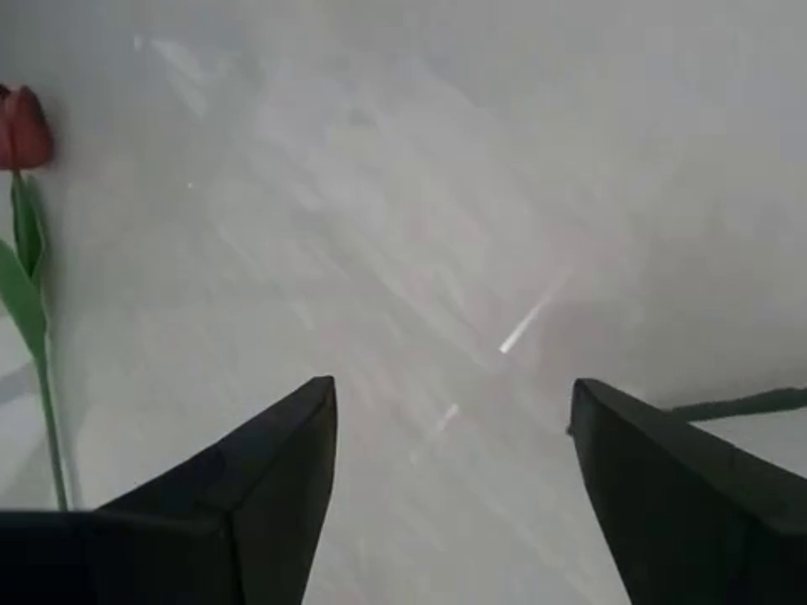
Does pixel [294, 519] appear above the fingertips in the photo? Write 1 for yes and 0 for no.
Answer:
0
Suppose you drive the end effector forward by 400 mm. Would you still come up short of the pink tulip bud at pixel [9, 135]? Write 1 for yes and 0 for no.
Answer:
0
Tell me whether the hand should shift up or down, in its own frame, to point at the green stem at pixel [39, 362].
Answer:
down
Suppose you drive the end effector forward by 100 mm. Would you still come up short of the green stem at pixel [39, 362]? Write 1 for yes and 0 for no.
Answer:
1
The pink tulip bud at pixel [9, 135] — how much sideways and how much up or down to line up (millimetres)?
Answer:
left by 221, up by 40
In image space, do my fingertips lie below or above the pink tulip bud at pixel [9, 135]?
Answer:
below
